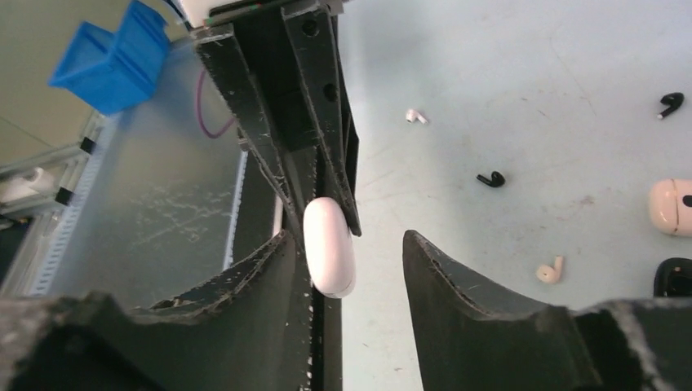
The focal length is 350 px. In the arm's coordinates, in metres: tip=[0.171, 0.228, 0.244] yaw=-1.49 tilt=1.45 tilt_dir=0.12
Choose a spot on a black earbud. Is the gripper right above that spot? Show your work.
Black earbud: at (673, 99)
Going straight down, the gripper lands at: (424, 336)
Gap right in the picture ≈ 0.287 m
Gap up in the picture ≈ 0.215 m
Picture right, in the arm's axes = (cos(yaw), sin(yaw)) = (cos(-1.49), sin(-1.49)) = (0.081, -0.997)
Picture up, in the arm's axes = (-sin(yaw), cos(yaw)) = (0.997, 0.081)
Move = gap right * picture right + gap up * picture up = 0.287 * (0.081, -0.997) + 0.215 * (0.997, 0.081) = (0.238, -0.269) m
Target = tip + move = (0.171, 0.228) + (0.238, -0.269) = (0.409, -0.041) m
Distance to move = sqrt(0.238^2 + (-0.269)^2) = 0.359 m
Lined up (within 0.02 m)? 0.359 >= 0.02, so no
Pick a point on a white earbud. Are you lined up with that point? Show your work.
White earbud: at (548, 273)
Going straight down, the gripper lands at: (424, 336)
Gap right in the picture ≈ 0.121 m
Gap up in the picture ≈ 0.045 m
Picture right, in the arm's axes = (cos(yaw), sin(yaw)) = (cos(-1.49), sin(-1.49)) = (0.081, -0.997)
Picture up, in the arm's axes = (-sin(yaw), cos(yaw)) = (0.997, 0.081)
Move = gap right * picture right + gap up * picture up = 0.121 * (0.081, -0.997) + 0.045 * (0.997, 0.081) = (0.055, -0.117) m
Target = tip + move = (0.171, 0.228) + (0.055, -0.117) = (0.226, 0.111) m
Distance to move = sqrt(0.055^2 + (-0.117)^2) = 0.129 m
Lined up (within 0.02 m)? 0.129 >= 0.02, so no
